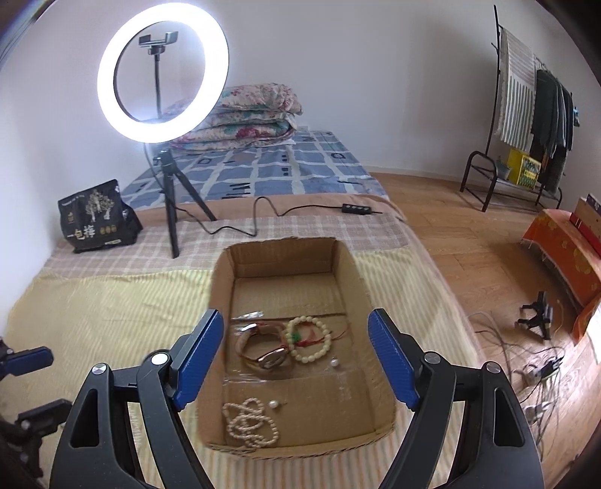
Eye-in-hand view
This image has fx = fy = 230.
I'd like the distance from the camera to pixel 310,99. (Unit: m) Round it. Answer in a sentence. The camera sees pixel 310,99 at a depth of 1.30 m.
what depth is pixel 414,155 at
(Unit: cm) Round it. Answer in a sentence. The distance from the camera to pixel 414,155 is 154 cm.
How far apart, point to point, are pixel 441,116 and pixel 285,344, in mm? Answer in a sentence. The estimated distance from pixel 285,344 to pixel 441,116 is 1922 mm.
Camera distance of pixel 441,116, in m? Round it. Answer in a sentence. Relative to the camera, pixel 441,116 sits at a depth of 1.30 m.
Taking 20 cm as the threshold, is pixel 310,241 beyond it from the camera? Yes
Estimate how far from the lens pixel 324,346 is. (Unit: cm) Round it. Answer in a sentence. The z-distance from the camera to pixel 324,346 is 25 cm.
